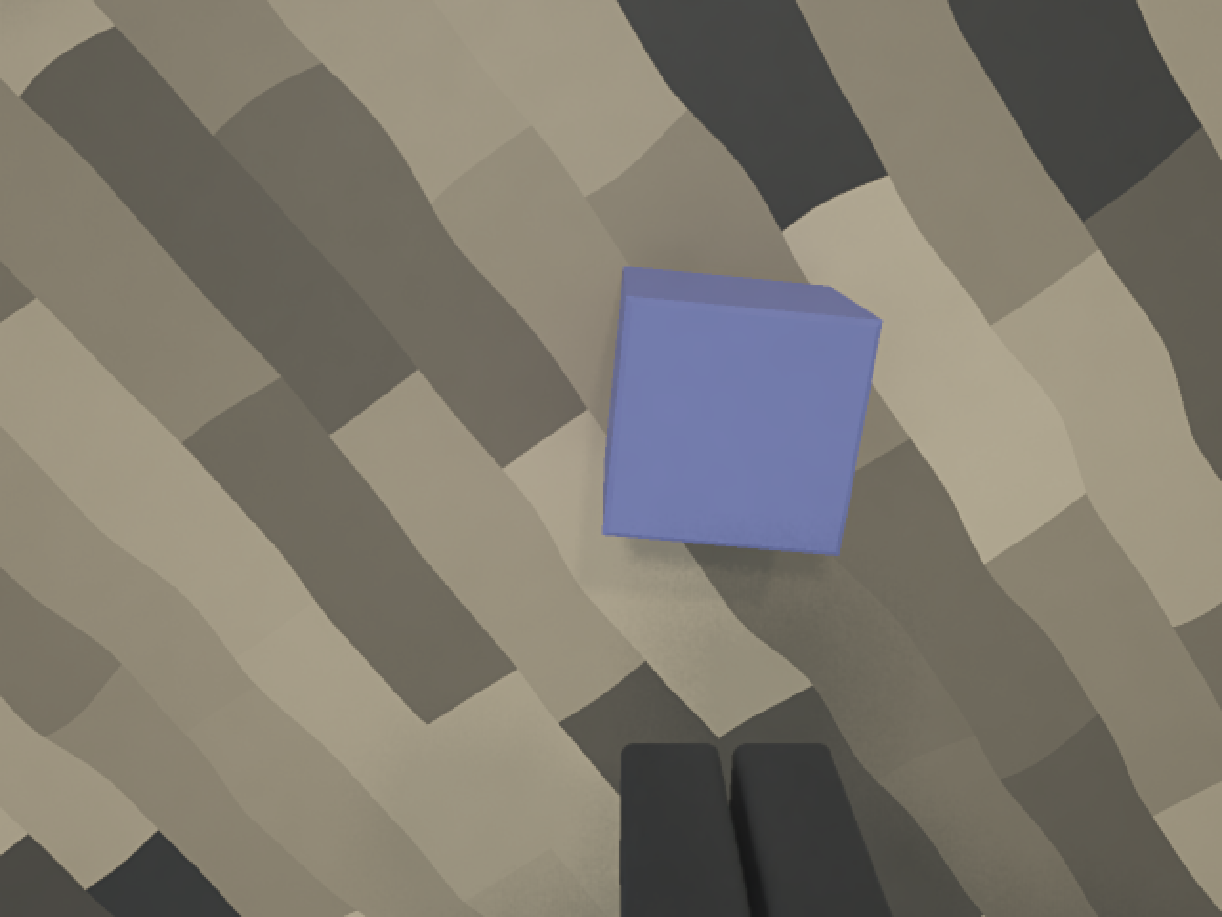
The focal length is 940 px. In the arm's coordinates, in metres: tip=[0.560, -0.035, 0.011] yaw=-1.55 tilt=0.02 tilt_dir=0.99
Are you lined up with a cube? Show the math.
Cube: pixel (736, 411)
Where the gripper would land: (674, 528)
Error right in the image ~ 0.007 m
Error up in the image ~ 0.017 m
Image right, in the arm's axes = (cos(yaw), sin(yaw)) = (cos(-1.55), sin(-1.55)) = (0.021, -1.000)
Image up, in the arm's axes = (-sin(yaw), cos(yaw)) = (1.000, 0.021)
Move = error right * image right + error up * image up = 0.007 * (0.021, -1.000) + 0.017 * (1.000, 0.021) = (0.017, -0.007) m
Goal = tip + move = (0.560, -0.035) + (0.017, -0.007) = (0.577, -0.042) m
Length of the move = sqrt(0.017**2 + (-0.007)**2) = 0.018 m
Lined up (within 0.02 m)? 0.018 < 0.02, so yes
